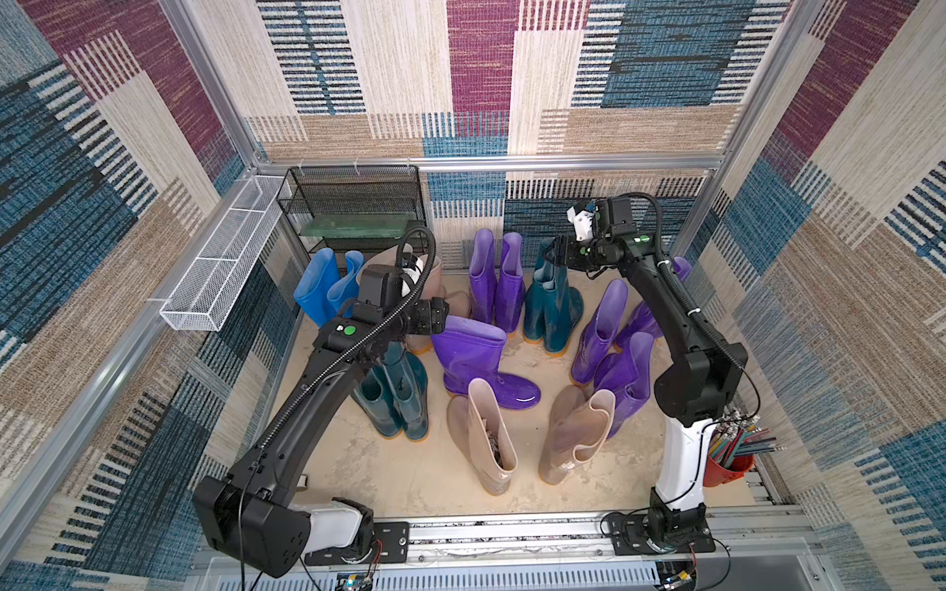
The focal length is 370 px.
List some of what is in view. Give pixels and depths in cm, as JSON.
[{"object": "beige boot lying behind", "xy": [590, 419], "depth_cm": 65.4}, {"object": "slim teal rain boot", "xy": [377, 400], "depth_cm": 66.4}, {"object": "large teal rain boot", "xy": [411, 397], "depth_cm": 66.4}, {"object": "beige short rain boot", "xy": [476, 416], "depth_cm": 63.9}, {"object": "white wire mesh basket", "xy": [198, 296], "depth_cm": 71.7}, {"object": "purple tall rain boot", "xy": [483, 278], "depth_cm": 86.4}]
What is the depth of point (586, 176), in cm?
102.5
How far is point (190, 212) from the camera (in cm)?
75.4
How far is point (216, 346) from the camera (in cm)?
81.6
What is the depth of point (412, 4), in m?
0.706
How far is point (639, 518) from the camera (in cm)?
76.6
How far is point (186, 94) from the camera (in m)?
0.745
